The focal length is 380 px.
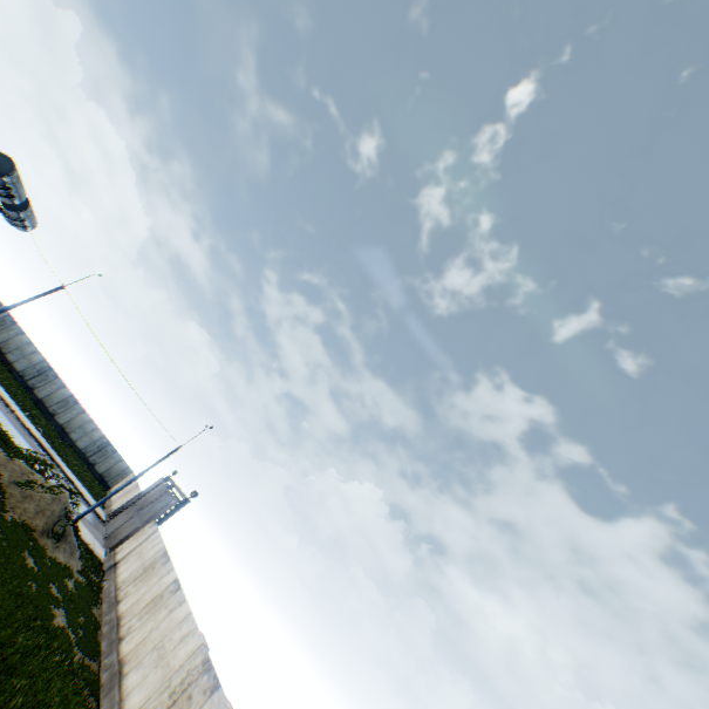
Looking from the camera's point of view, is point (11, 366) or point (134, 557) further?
point (11, 366)

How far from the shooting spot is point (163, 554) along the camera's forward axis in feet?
71.4

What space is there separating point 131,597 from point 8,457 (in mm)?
9722

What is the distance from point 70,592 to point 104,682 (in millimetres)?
5541

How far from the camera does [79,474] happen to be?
3647 centimetres

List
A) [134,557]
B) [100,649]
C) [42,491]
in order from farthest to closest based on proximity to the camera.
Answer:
[134,557], [42,491], [100,649]

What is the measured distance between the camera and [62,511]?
67.4 feet

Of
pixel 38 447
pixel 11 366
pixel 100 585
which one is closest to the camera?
pixel 100 585

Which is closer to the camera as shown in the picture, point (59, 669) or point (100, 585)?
point (59, 669)

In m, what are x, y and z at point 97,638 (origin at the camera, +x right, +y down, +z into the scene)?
(-11.56, 12.74, 16.86)

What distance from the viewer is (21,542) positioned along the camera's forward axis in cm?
1664

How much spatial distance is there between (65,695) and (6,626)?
2.81 meters

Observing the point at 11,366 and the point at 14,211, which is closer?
the point at 14,211

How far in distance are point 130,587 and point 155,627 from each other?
5.71 meters

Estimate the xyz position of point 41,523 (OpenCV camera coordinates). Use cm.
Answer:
(-1600, 861, 1908)

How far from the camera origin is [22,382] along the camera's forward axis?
138 feet

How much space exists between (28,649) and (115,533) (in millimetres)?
21495

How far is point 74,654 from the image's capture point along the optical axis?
13.6 m

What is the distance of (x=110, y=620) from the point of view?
18192 mm

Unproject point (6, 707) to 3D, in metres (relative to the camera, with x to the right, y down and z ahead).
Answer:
(-8.36, 8.46, 9.00)

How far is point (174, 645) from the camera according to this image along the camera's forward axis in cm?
1434

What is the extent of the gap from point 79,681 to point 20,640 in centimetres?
306

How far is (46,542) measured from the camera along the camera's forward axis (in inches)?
747
